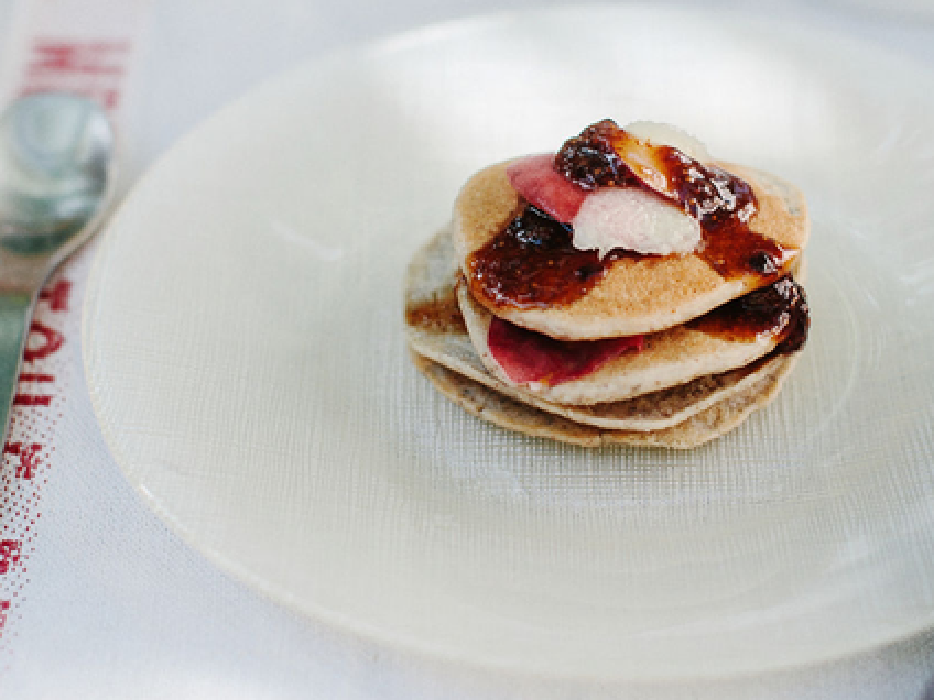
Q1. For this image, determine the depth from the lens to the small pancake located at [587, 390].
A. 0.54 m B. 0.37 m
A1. A.

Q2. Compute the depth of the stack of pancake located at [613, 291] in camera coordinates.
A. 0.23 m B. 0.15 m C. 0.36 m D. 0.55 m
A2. D.

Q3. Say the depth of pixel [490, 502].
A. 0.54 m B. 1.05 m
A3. A.

